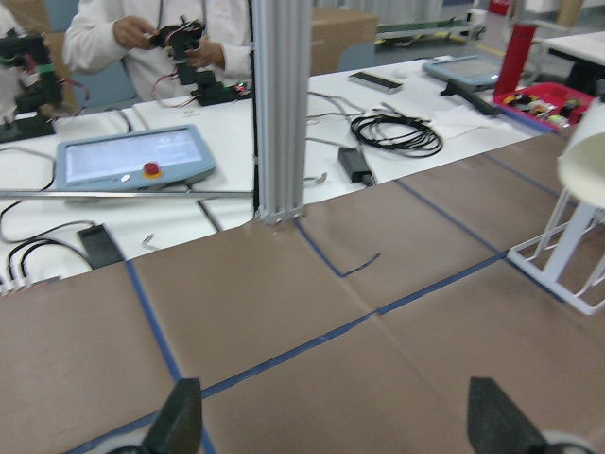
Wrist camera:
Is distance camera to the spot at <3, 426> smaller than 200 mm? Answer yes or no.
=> No.
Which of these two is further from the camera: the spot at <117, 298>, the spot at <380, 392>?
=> The spot at <117, 298>.
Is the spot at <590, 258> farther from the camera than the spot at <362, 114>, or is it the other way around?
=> The spot at <362, 114>.
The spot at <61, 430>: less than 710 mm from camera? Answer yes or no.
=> Yes.
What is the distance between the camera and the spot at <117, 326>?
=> 515 mm.
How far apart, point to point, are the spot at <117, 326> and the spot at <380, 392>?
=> 310 mm.
